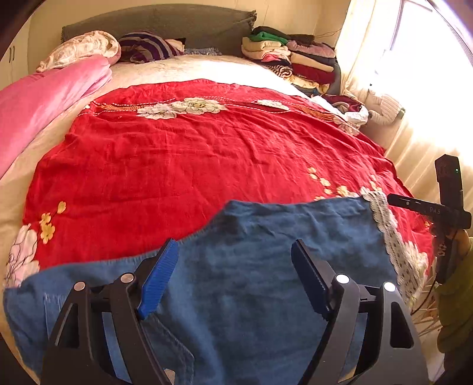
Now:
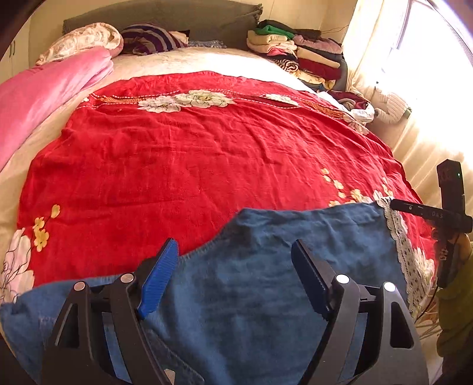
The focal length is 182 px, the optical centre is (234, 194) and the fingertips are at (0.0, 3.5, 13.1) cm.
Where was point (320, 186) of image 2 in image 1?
[306, 183]
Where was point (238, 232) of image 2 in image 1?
[225, 220]
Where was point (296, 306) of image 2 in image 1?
[280, 289]
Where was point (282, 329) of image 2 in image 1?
[267, 311]
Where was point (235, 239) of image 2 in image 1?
[223, 227]
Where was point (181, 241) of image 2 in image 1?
[175, 230]
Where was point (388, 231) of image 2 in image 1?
[375, 224]
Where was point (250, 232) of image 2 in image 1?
[236, 222]
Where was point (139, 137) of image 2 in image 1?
[138, 142]
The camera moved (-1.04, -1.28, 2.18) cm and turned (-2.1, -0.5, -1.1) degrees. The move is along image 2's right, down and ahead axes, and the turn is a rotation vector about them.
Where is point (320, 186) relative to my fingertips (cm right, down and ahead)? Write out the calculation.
In image 1: (306, 183)
Lens distortion: too large to triangulate
Depth ≈ 24.5 cm
Right of the camera ≈ 12.6 cm
Down from the camera ≈ -1.3 cm
Offset = (right, down, depth) - fingertips = (12.6, -1.3, 24.5) - (0.0, 3.5, 13.1) = (12.6, -4.8, 11.4) cm
If I closed now, would that point be between the fingertips? no
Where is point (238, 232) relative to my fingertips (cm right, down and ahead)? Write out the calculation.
In image 1: (225, 220)
Lens distortion: small
With the camera's turn undone = (225, 220) rotated by (2.1, 0.5, 1.1) degrees = (226, 213)
Disparity in y = 213 - 232 = -19 px
Pixels from centre = 213 - 194 = 19 px
Depth = (focal length × move down - pixels from centre × move ahead) / disparity = (182 × (-1.28) - 19 × 2.18) / (-19) = (-232.96 - 41.42) / (-19) = -274.38 / (-19) = 14.4 cm
Right of the camera = (x - centre x) × depth / focal length = (238 - 234) × 14.4 / 182 = 0.3 cm
Down from the camera = (y - centre y) × depth / focal length = (232 - 194) × 14.4 / 182 = 3.0 cm
Offset = (right, down, depth) - fingertips = (0.3, 3.0, 14.4) - (0.0, 3.5, 13.1) = (0.3, -0.5, 1.3) cm
If I closed now, would that point be between the fingertips? maybe
